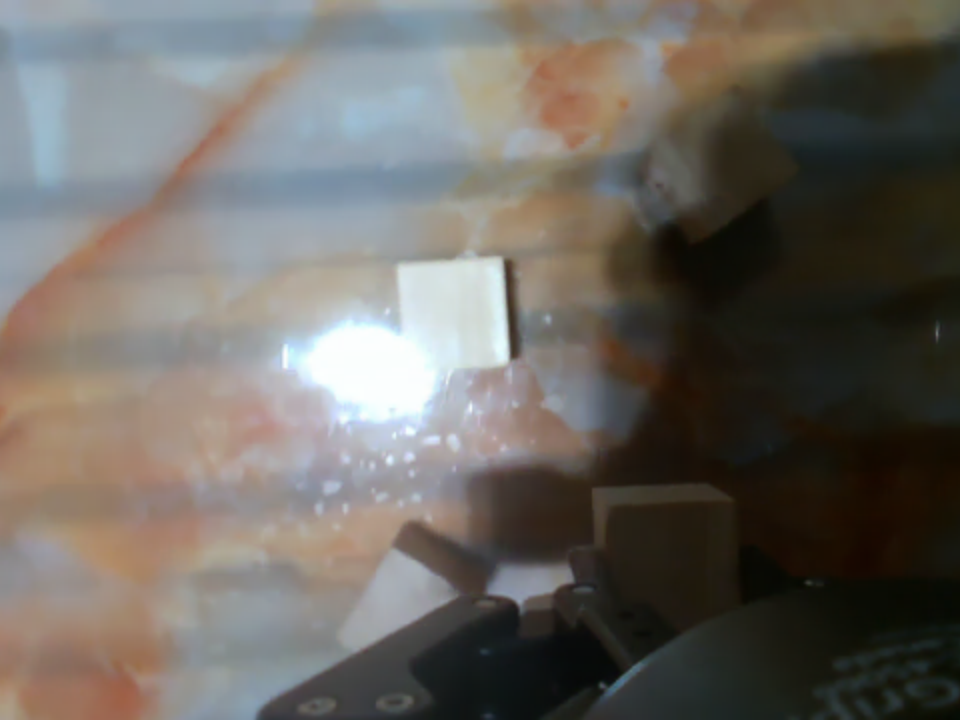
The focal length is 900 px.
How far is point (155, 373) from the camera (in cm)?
27.3
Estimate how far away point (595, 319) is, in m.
0.28
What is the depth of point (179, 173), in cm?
27.2
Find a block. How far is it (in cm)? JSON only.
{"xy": [453, 291], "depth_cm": 24.4}
